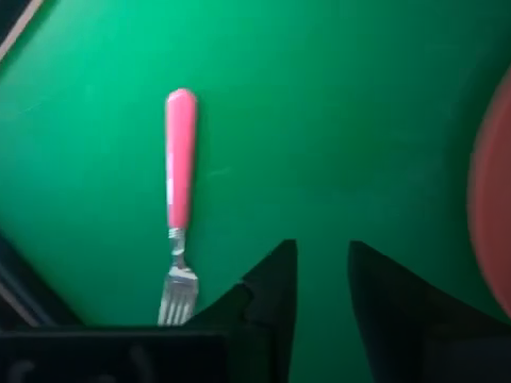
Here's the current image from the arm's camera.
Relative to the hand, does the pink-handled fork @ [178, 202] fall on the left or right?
Left
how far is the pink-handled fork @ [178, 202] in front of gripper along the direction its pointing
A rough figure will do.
About 0.15 meters
